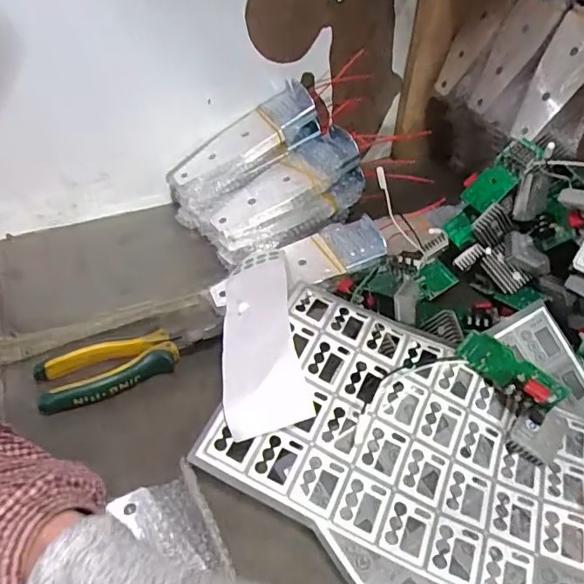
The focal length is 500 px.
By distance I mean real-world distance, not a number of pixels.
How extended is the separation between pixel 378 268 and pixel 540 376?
0.595ft

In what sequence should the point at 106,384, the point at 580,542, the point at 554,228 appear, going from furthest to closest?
the point at 554,228, the point at 106,384, the point at 580,542

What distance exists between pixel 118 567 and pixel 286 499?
140 millimetres

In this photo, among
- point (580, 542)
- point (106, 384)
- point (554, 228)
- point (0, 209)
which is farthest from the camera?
point (0, 209)

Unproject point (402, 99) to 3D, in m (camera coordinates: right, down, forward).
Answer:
(0.146, -0.255, 0.657)

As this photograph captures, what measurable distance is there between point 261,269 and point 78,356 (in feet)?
0.57

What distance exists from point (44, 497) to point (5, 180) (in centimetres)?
38.9

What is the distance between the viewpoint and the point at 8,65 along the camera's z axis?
0.43m

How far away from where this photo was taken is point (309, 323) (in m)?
0.40

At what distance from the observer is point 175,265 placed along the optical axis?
0.53 metres

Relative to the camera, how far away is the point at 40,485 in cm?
24.4

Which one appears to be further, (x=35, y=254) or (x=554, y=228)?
(x=35, y=254)

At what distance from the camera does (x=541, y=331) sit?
41.8 centimetres

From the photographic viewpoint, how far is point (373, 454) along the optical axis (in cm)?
35.5

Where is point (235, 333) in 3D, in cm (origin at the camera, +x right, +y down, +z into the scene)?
(-4.6, 3.4, 40.7)

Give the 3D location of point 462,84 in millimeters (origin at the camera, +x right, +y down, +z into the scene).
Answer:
(201, -244, 584)

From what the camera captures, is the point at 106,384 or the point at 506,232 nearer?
the point at 106,384

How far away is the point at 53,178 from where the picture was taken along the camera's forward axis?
0.54 m

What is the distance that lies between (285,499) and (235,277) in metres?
0.22

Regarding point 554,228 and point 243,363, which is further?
point 554,228

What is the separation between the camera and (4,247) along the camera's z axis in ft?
1.77

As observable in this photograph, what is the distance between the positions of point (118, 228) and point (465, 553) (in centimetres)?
46.6

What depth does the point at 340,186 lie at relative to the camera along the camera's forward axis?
0.55m
